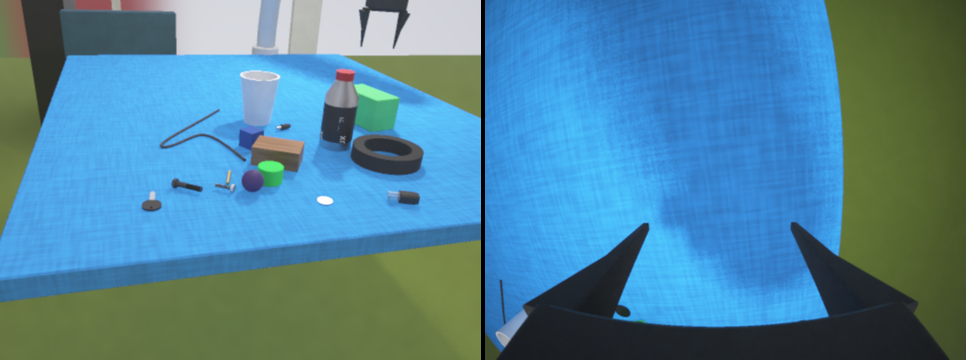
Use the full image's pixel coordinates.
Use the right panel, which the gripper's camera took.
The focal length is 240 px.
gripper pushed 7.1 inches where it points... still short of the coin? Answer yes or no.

no

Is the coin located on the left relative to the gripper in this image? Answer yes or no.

yes

